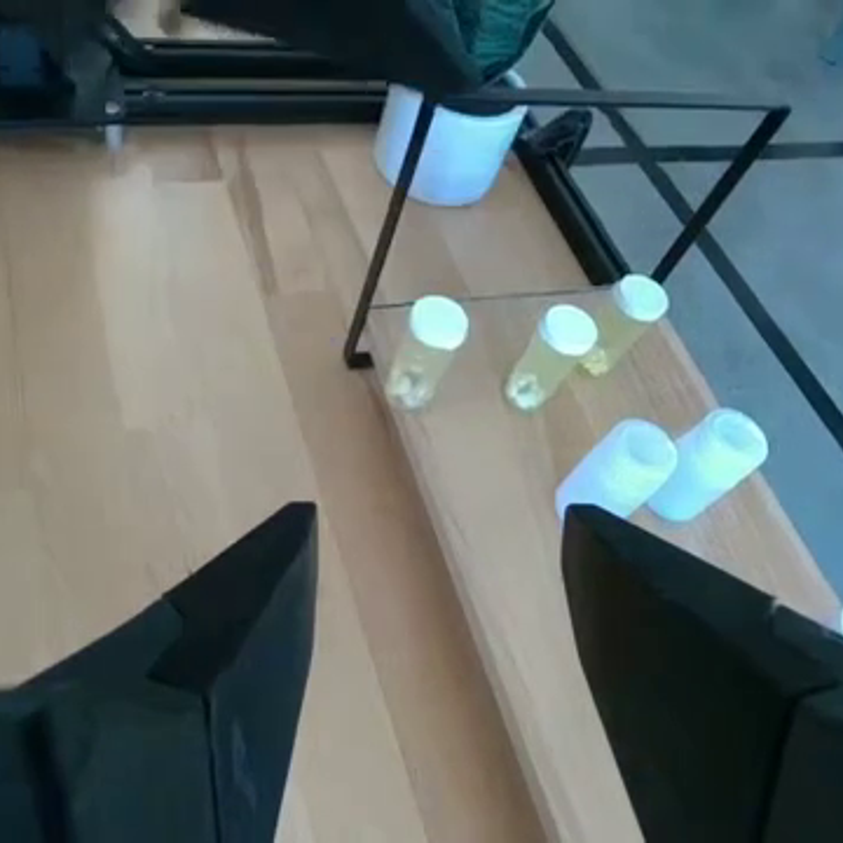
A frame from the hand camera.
The arm must reach the white ribbed cap at <567, 329>, starting from the small white cylindrical bottle at <724, 446>; which direction across the image is that, left or right?
left
Listing the white ribbed cap at <567, 329> and the small white cylindrical bottle at <724, 446> by position from left to right, someone accidentally reversed the order. Which ended up last, the white ribbed cap at <567, 329> or the small white cylindrical bottle at <724, 446>?
the white ribbed cap
